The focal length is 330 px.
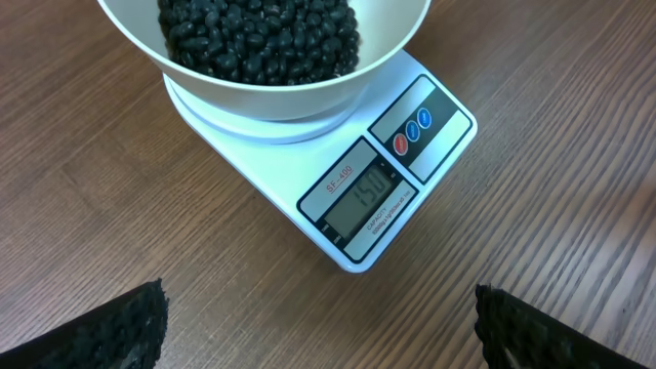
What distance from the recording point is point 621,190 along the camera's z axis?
27.4 centimetres

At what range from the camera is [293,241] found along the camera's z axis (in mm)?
227

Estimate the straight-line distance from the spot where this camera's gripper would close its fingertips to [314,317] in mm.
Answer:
132

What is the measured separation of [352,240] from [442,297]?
79 mm

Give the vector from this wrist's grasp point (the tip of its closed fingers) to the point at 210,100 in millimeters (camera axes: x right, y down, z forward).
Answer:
(-57, -75, 67)

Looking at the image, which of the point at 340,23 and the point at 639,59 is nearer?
the point at 340,23

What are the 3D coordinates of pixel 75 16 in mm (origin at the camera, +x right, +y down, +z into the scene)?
(-193, -128, 250)

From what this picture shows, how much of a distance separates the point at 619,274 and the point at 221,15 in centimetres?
34.1

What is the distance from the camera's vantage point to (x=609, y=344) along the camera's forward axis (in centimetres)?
23.8

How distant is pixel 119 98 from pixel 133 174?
2.33 inches

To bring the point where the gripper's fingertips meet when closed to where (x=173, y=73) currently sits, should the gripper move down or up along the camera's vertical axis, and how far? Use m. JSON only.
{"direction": "up", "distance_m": 0.081}

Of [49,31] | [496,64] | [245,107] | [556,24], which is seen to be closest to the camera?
[245,107]

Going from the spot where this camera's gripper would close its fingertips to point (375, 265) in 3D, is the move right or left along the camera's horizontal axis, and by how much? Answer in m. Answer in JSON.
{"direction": "right", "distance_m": 0.033}

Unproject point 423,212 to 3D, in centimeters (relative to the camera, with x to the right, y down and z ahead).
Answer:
(7.0, 2.0, 24.5)

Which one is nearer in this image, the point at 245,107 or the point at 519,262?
the point at 245,107

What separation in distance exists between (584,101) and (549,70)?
0.136 ft

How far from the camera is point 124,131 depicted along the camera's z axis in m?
0.232

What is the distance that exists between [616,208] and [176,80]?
13.14 inches

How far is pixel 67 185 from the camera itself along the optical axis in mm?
218

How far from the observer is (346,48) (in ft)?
0.719

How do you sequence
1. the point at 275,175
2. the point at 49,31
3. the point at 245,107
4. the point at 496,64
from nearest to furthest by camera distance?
1. the point at 245,107
2. the point at 275,175
3. the point at 49,31
4. the point at 496,64

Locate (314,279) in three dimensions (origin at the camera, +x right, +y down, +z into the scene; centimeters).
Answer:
(-1.0, 6.3, 22.3)

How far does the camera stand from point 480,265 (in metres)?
0.240

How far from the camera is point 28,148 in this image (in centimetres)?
22.1

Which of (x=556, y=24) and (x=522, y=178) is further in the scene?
(x=556, y=24)

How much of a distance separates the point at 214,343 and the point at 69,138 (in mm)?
170

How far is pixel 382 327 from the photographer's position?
0.220 m
